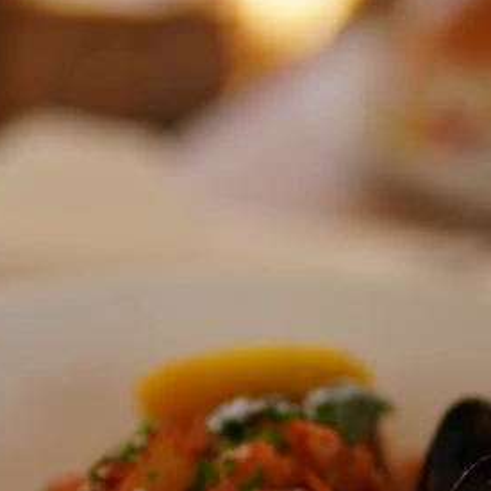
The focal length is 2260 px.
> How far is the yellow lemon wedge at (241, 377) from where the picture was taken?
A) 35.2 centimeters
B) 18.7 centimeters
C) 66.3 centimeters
C
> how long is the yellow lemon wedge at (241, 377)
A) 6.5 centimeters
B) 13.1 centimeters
A
